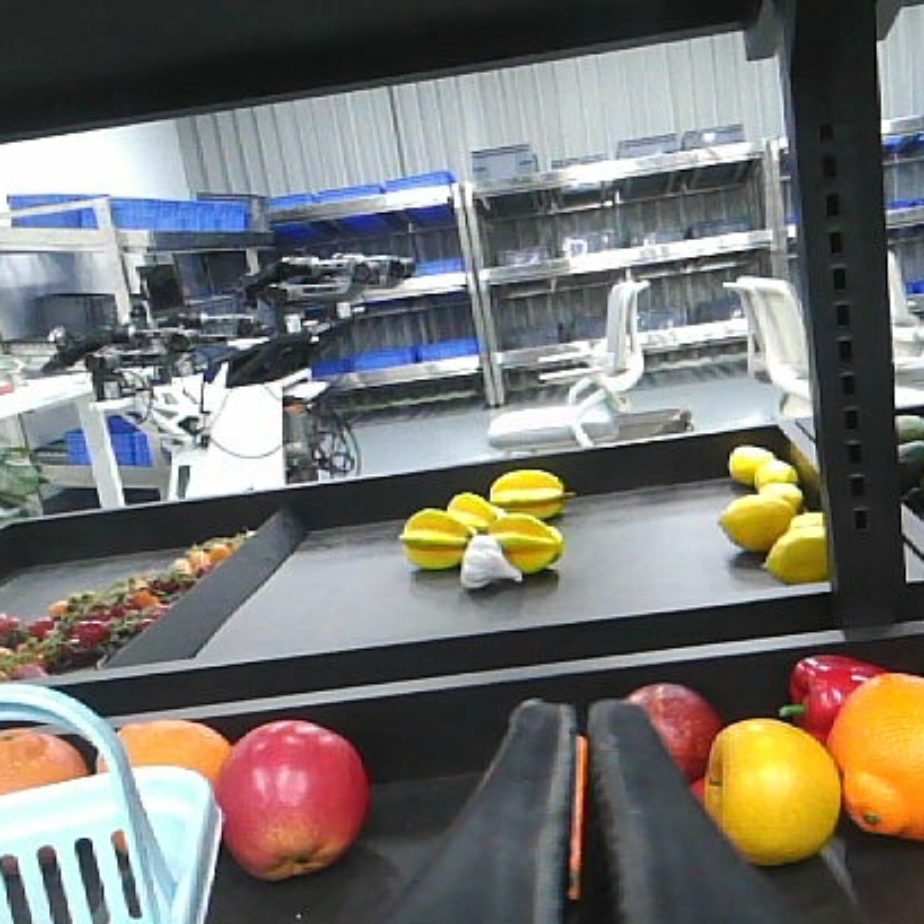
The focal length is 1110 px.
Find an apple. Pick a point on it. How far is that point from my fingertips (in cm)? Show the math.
Where the fingertips would meet: at (590, 783), depth ≈ 12.0 cm
Apple: at (294, 791), depth ≈ 68.9 cm
Ahead = object depth − fingertip depth = 68.9 − 12.0 = 56.9 cm
Right of the fingertips ≈ -18.2 cm
Down from the fingertips ≈ 14.7 cm
Total distance = √(ahead² + right² + down²) = √(56.9² + (-18.2)² + 14.7²) = 61.5 cm
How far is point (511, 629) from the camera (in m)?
0.91
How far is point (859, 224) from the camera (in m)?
0.77
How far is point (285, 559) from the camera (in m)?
1.47
